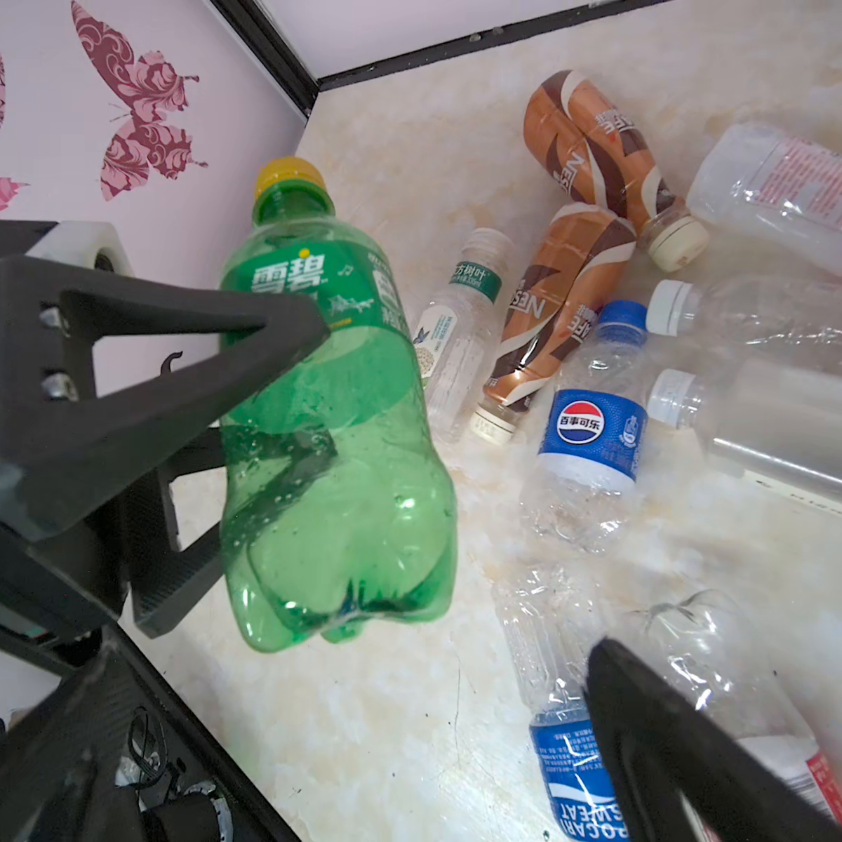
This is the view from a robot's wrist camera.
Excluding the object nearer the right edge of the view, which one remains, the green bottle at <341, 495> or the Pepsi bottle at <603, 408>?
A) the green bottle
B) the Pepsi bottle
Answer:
A)
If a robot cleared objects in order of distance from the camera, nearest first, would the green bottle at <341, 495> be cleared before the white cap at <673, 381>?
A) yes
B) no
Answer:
A)
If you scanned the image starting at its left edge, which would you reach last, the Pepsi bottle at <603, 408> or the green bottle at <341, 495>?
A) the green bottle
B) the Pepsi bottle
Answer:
B)
